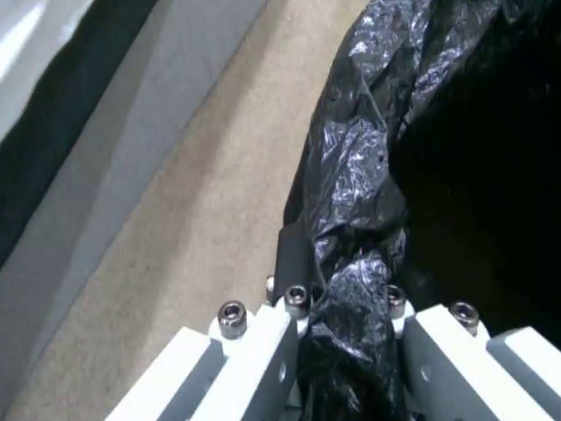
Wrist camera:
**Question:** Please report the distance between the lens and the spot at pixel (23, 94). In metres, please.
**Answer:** about 0.279m

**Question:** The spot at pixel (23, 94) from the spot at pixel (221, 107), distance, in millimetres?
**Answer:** about 348mm

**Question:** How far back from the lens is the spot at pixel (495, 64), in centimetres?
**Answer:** about 15.7cm

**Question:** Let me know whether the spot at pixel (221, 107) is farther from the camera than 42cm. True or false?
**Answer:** true

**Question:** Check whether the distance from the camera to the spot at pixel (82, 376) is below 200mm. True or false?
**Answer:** false

